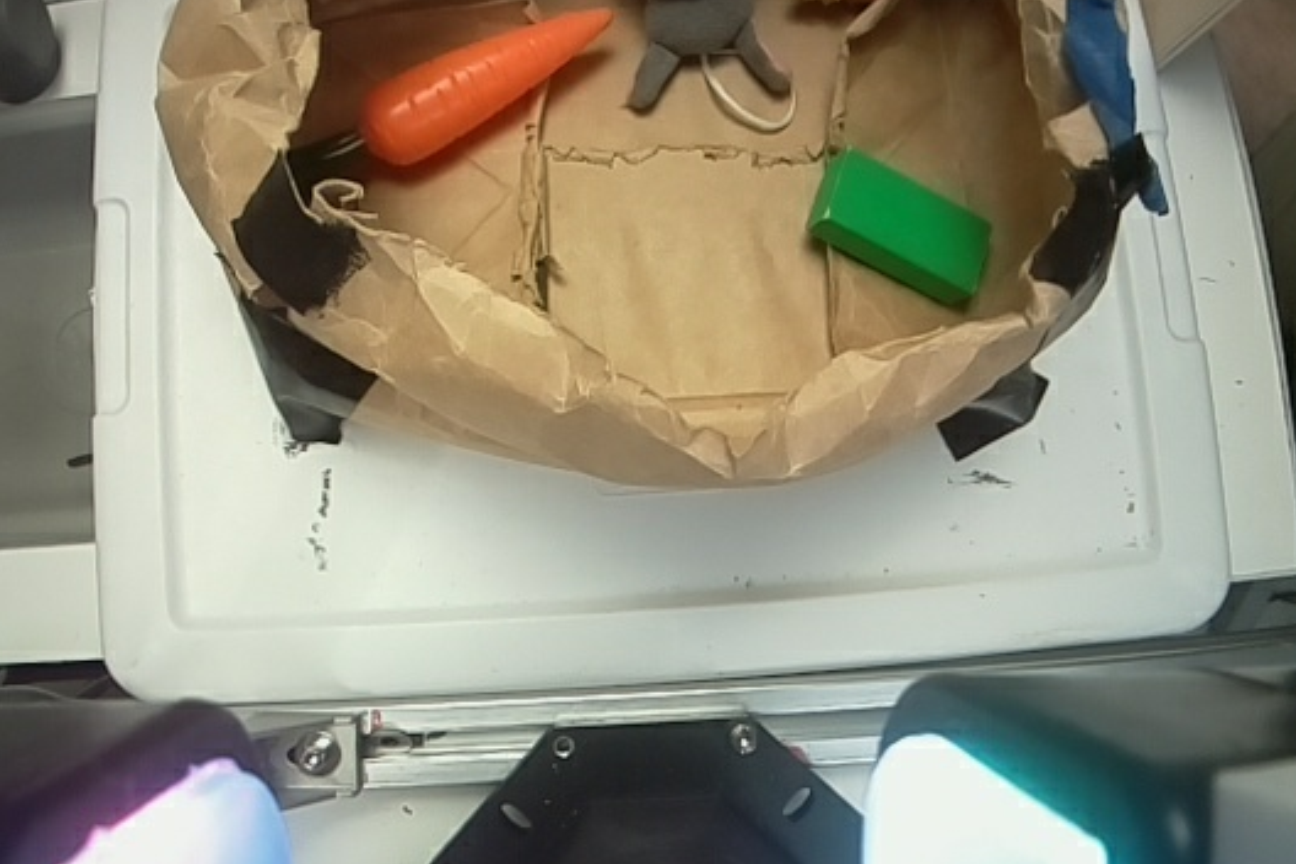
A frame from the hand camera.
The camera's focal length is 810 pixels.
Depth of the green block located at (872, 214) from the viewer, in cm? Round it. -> Approximately 27 centimeters.
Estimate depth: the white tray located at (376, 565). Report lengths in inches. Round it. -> The depth is 11 inches.
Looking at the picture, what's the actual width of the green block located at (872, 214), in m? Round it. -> Roughly 0.03 meters.
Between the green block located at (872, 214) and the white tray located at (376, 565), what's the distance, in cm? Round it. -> Roughly 21 centimeters.
